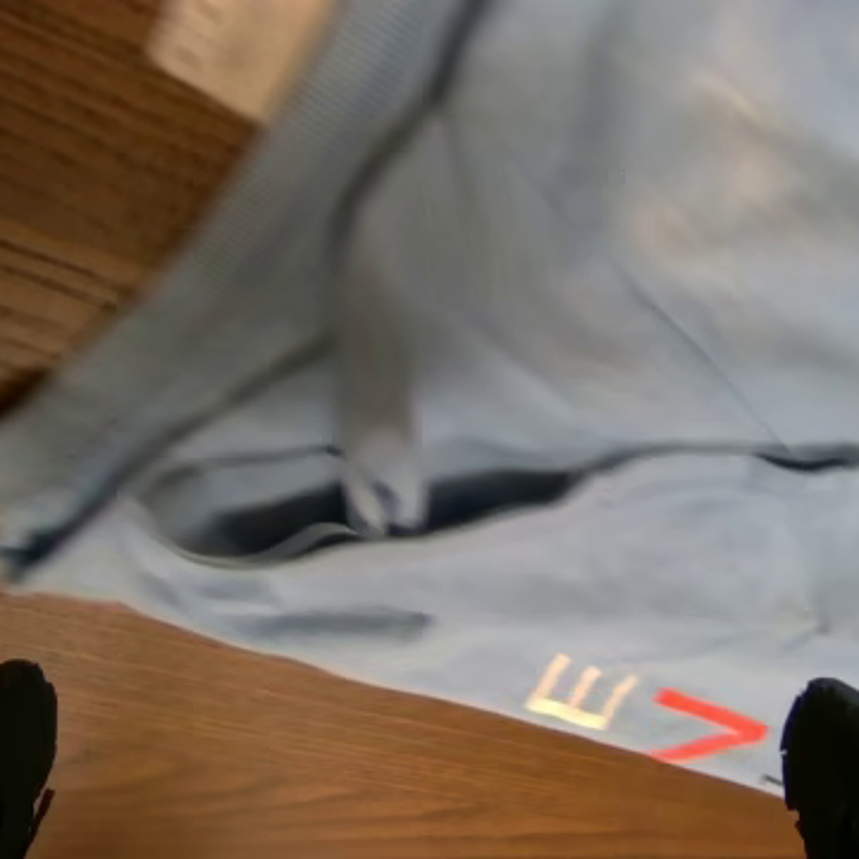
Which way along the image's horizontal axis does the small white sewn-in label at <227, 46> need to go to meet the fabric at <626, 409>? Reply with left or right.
right
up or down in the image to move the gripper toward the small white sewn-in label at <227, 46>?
up
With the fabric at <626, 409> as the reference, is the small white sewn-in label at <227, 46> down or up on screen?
up
